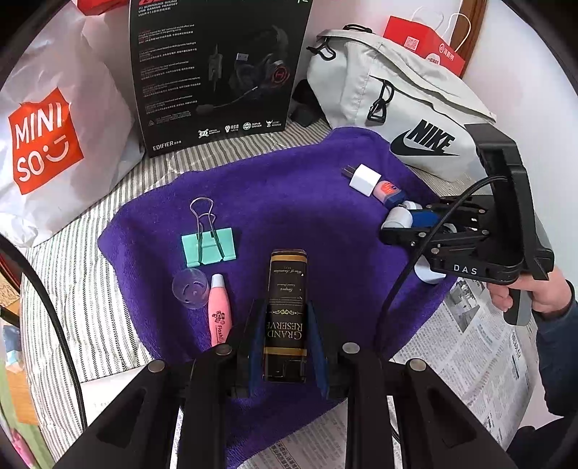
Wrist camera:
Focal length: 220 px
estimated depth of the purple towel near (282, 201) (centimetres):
22
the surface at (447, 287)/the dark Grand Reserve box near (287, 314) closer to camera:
dark Grand Reserve box near (287, 314)
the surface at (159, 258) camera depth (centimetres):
16
